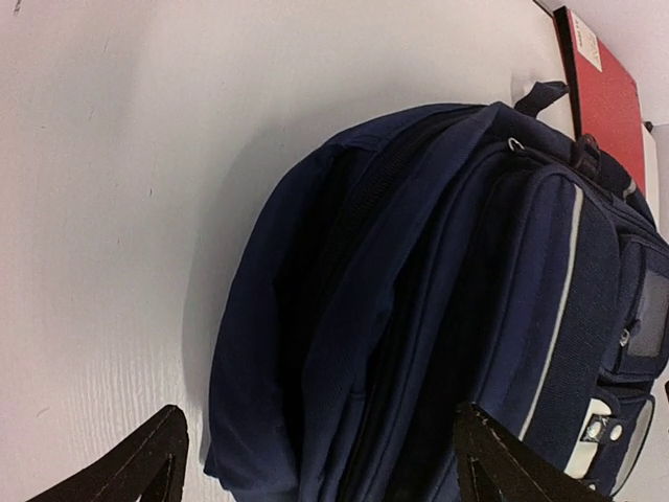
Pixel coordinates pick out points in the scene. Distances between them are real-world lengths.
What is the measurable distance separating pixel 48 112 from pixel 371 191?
15.2 cm

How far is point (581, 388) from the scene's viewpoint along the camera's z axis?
0.17 meters

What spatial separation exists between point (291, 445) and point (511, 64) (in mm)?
327

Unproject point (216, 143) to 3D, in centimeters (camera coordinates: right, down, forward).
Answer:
(-5.2, -4.8, 16.0)

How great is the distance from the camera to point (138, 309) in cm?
14.7

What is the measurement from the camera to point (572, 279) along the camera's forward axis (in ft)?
0.49

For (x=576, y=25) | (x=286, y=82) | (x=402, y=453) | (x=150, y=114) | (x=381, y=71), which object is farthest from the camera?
(x=576, y=25)

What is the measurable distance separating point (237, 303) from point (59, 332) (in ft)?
0.30

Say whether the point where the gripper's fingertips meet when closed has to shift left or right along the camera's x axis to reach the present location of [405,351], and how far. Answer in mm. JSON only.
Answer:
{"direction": "right", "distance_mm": 28}

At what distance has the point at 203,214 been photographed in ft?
0.52

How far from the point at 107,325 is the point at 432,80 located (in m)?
0.24

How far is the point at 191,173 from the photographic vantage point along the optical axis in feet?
0.51

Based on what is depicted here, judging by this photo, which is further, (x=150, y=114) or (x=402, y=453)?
(x=150, y=114)

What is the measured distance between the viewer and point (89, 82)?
0.13 m

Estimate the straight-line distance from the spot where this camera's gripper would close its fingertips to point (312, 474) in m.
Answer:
0.04

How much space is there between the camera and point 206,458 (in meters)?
0.16

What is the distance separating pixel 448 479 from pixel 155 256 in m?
0.16

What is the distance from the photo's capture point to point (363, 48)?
193 millimetres

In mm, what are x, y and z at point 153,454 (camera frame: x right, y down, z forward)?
(-41, 50, 68)

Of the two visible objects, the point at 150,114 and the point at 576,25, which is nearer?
the point at 150,114

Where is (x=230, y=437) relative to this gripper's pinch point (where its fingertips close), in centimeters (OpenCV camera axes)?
(-3.9, 2.6, 3.2)

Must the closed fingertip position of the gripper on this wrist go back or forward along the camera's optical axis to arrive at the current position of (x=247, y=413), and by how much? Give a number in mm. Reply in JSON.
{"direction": "forward", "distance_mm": 32}

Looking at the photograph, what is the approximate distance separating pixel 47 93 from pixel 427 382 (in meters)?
0.21

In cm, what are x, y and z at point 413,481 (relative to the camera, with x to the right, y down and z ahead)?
(3.5, 9.5, 11.8)

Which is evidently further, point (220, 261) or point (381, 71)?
point (381, 71)

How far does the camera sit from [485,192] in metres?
0.14

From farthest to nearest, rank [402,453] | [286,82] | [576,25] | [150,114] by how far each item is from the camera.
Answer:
[576,25], [286,82], [150,114], [402,453]
